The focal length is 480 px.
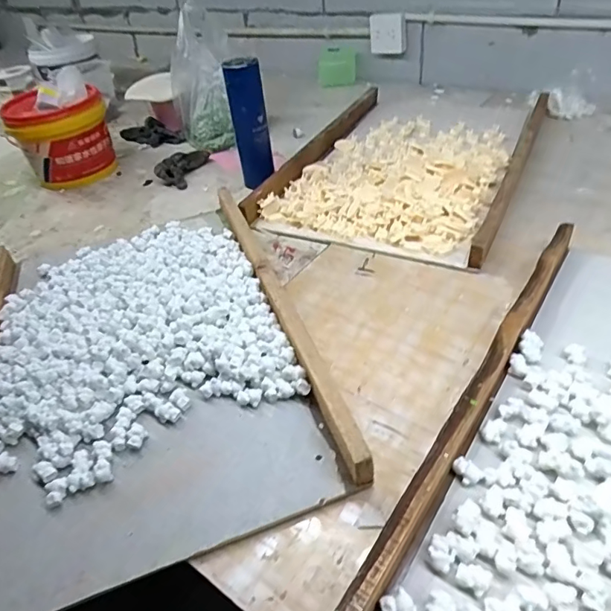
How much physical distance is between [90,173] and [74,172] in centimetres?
3.6

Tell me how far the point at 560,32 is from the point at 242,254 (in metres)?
0.902

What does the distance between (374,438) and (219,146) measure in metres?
0.836

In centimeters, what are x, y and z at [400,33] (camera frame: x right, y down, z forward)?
(24.2, -70.0, 124.9)

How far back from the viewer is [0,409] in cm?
52.3

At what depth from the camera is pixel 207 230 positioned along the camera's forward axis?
2.658 ft

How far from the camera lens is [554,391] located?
0.495 metres

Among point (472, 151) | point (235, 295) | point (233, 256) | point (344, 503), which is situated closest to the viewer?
point (344, 503)

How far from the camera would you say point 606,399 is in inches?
18.96

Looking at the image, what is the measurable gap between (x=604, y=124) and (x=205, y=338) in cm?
91.2

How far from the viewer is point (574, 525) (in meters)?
0.401

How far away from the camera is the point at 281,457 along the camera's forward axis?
0.477 metres

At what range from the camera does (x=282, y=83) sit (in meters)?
1.495

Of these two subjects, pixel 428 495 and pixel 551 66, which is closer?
pixel 428 495

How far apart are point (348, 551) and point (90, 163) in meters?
0.930

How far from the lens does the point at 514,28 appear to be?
1.108m

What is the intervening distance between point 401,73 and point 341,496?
119.0cm

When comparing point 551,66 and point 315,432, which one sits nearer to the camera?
point 315,432

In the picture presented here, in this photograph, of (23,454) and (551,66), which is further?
(551,66)

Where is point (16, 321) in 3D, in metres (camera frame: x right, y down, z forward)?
(-0.379, 0.022, 0.624)

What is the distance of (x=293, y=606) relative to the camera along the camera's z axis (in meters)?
0.384

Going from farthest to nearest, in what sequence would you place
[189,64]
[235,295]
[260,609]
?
[189,64] → [235,295] → [260,609]

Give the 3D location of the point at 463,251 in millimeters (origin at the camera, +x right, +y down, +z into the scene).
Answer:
(224, -77, 697)
